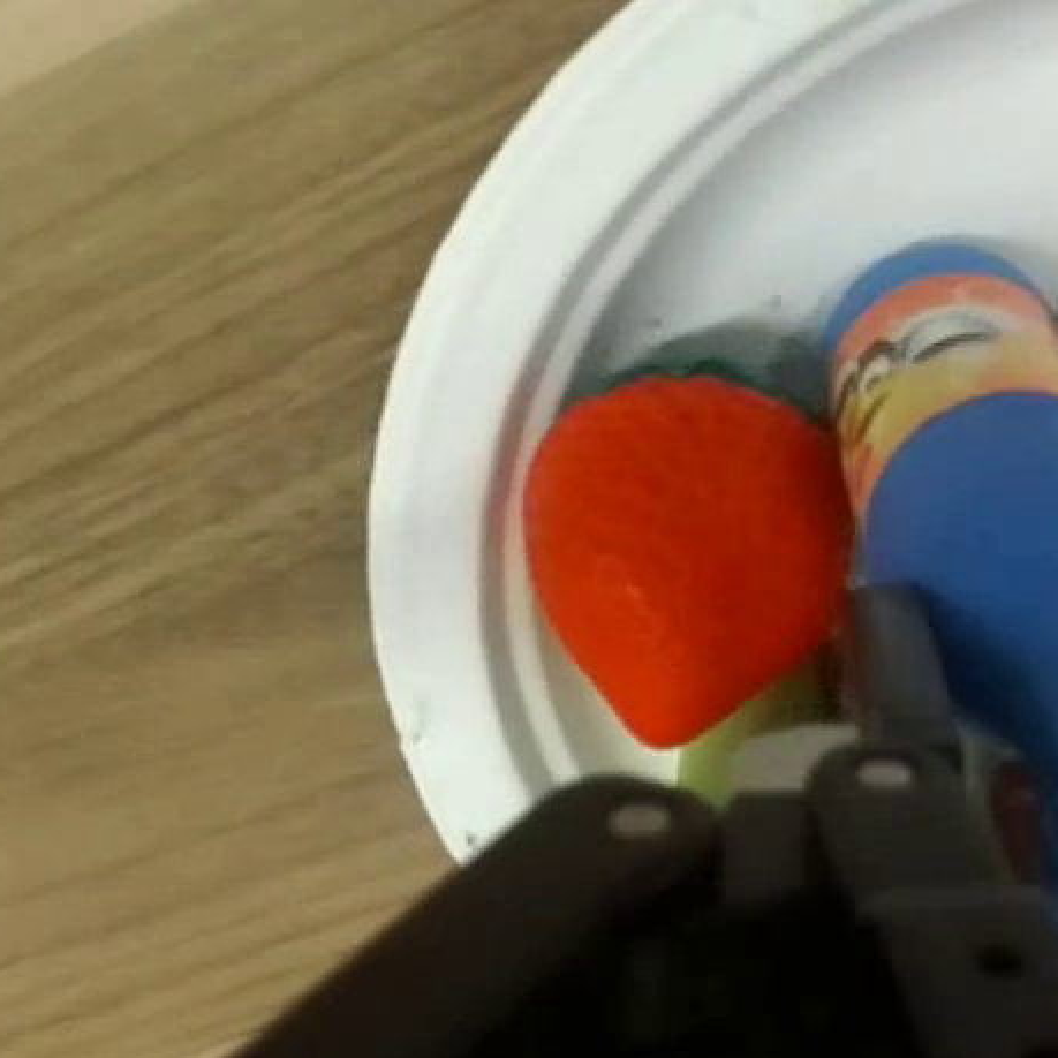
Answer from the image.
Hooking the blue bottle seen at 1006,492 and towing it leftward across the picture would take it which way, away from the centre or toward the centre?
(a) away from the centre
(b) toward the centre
(b)
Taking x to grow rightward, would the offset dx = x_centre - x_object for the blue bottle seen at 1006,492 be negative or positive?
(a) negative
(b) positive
(a)
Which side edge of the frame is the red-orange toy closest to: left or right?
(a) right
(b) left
(a)
